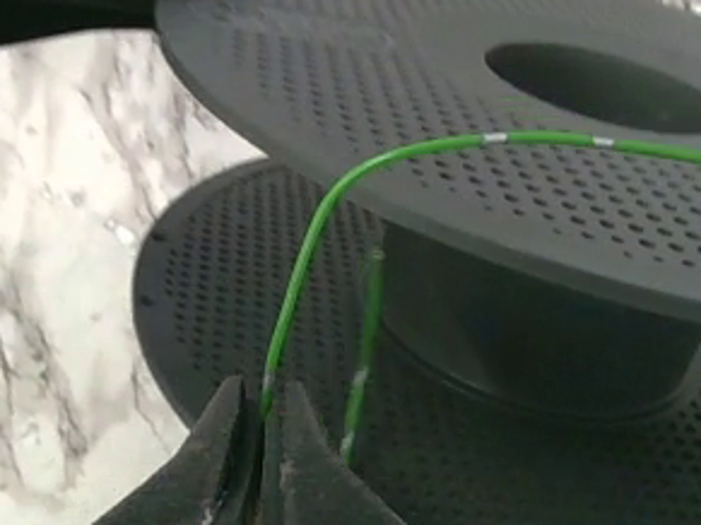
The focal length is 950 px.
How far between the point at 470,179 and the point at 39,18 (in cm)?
9.6

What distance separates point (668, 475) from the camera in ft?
0.646

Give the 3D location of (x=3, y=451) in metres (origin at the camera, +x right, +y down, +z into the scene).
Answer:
(-0.154, 0.084, 0.412)

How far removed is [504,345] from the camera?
0.202 m

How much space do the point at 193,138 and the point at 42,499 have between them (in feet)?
0.553

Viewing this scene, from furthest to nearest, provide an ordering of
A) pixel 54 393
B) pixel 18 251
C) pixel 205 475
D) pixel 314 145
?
pixel 18 251
pixel 54 393
pixel 314 145
pixel 205 475

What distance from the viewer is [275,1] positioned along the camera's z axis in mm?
213

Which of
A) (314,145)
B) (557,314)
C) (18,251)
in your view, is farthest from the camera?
(18,251)

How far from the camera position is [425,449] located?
19.2 centimetres

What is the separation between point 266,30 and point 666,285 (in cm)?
10.1

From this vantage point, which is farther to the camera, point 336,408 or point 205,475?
point 336,408

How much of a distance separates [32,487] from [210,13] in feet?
0.899

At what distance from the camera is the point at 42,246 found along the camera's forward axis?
0.433 meters

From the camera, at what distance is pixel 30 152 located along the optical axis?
0.452m

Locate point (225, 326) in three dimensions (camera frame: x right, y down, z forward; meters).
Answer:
(-0.029, 0.015, 0.215)

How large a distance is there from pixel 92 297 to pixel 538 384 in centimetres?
26.1

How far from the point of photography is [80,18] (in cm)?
19.4

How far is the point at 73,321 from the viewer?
1.358ft

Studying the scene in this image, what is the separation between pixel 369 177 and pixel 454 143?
2.2 centimetres

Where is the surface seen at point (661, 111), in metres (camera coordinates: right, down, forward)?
(0.073, -0.035, 0.225)

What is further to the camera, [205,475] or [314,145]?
[314,145]

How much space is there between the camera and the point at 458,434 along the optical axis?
197 mm
